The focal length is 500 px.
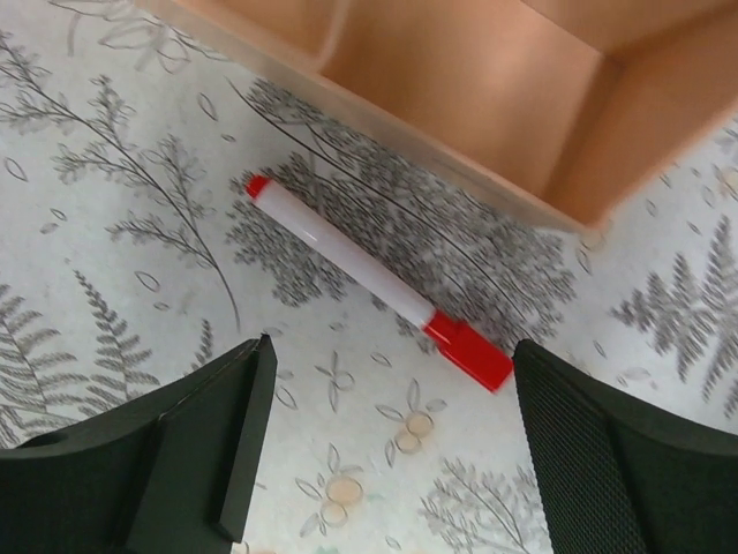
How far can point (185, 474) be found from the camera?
0.088 meters

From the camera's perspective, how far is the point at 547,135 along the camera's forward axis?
0.162 meters

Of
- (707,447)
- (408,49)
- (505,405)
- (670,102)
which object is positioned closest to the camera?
(707,447)

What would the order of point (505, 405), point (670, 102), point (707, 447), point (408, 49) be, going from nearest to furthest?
1. point (707, 447)
2. point (670, 102)
3. point (408, 49)
4. point (505, 405)

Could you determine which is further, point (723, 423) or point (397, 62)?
point (723, 423)

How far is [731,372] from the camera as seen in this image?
178 mm

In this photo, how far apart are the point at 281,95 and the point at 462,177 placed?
0.065m

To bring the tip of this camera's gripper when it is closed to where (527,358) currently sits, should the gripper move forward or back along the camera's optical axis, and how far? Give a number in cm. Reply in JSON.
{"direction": "back", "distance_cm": 2.0}

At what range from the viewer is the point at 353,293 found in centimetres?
16.9

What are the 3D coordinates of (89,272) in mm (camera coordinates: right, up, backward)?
(-90, 1, -166)

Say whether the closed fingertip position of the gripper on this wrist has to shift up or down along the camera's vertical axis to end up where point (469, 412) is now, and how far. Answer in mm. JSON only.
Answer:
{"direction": "down", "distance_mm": 29}

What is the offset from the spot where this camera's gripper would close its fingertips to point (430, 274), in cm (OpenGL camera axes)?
(1.4, 2.1, -2.0)

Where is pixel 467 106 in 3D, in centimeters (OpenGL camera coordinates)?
(3.2, 5.5, -16.0)

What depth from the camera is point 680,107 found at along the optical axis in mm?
113

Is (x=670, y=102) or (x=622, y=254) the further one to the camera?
(x=622, y=254)

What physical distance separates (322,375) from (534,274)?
0.082 meters

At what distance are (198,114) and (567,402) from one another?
13.6 centimetres

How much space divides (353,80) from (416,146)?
39mm

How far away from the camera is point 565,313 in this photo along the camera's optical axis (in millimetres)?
173

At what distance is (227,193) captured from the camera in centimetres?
16.4

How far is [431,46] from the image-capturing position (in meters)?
0.157

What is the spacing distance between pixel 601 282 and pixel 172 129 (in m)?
0.153

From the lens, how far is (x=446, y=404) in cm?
17.6

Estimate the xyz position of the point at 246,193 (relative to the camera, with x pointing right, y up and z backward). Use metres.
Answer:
(-0.040, 0.027, -0.164)

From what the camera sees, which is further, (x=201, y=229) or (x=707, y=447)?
(x=201, y=229)

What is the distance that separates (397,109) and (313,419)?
0.357 feet

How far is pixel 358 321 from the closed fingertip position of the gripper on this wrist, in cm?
2.5
